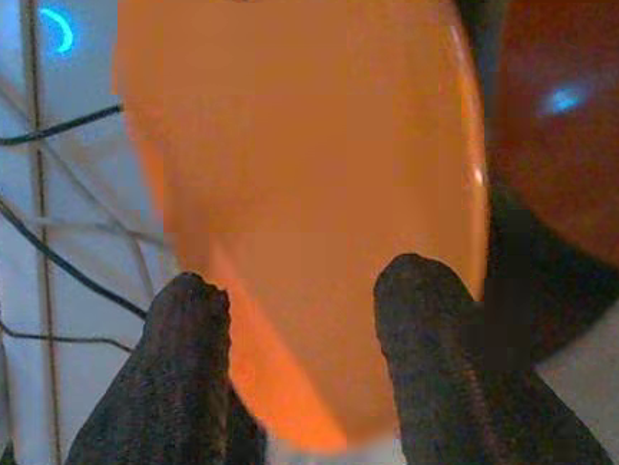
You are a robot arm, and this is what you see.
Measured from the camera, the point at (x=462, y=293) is three inches away.
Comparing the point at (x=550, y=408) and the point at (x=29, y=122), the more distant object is the point at (x=29, y=122).
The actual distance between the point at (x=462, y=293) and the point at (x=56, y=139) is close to eighteen inches.
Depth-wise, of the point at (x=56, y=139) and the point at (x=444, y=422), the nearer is the point at (x=444, y=422).
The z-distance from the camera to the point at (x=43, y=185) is nineteen inches.
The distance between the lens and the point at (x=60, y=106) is nineteen inches.
